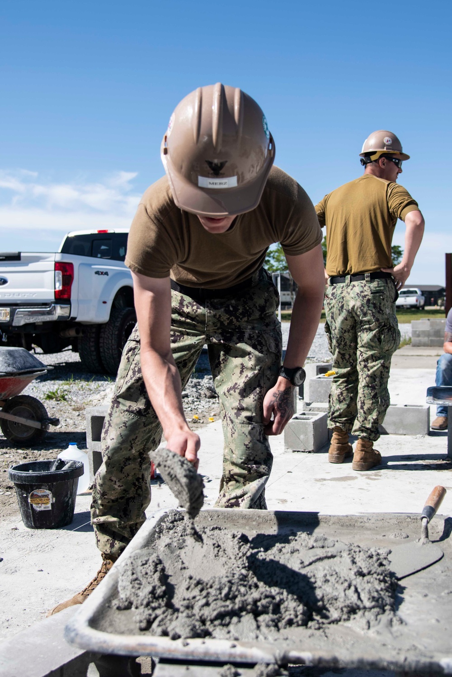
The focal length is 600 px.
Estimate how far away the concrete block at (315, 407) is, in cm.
574.2
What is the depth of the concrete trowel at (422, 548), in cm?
197.5
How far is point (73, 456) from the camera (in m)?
4.285
